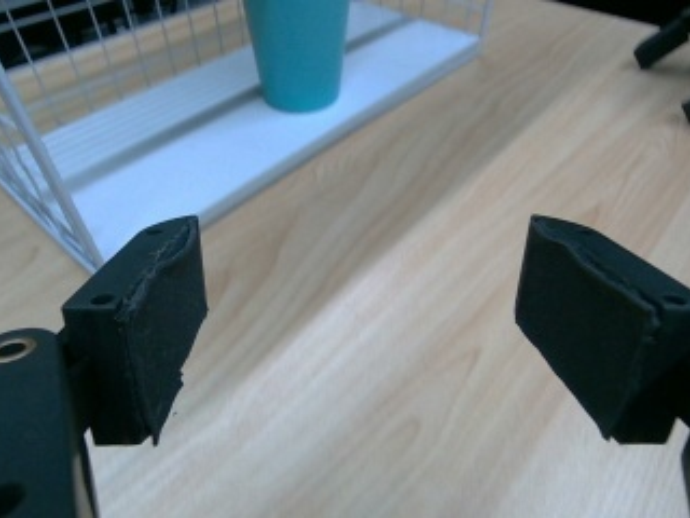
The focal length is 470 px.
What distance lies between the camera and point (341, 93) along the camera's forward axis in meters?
0.37

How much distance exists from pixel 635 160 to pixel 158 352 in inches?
14.39

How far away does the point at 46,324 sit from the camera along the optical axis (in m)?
0.24

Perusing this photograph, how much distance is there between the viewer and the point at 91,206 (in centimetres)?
27.8

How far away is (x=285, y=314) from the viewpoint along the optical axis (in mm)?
244

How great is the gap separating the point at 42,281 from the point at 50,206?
0.05 metres

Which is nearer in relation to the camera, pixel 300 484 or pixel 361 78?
pixel 300 484

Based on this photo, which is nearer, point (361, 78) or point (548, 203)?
point (548, 203)

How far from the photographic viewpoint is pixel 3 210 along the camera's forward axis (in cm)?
29.7

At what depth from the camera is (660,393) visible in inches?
3.00

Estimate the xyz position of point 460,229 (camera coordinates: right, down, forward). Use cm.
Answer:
(7.0, -1.8, 28.9)

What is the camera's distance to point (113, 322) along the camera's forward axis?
0.07 meters

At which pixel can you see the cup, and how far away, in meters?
(296, 50), 0.311 meters

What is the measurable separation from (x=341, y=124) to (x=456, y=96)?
0.383 feet

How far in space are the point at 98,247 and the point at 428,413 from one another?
19.8cm

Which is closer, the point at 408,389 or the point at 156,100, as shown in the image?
the point at 408,389

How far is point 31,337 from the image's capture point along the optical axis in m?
0.07

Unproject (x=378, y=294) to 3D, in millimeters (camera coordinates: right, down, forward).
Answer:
(18, 19, 253)
